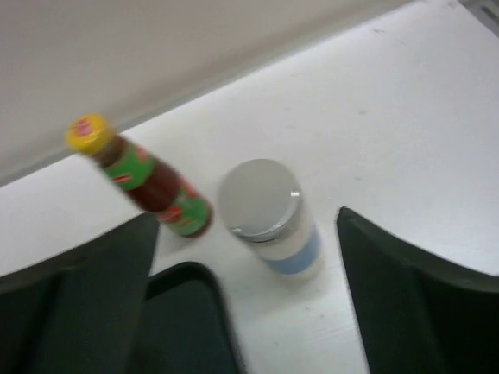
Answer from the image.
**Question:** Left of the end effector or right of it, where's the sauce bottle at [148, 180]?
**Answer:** left

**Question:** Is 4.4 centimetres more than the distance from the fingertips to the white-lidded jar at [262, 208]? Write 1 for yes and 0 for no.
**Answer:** 0

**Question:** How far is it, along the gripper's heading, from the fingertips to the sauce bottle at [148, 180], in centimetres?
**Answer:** 10.4

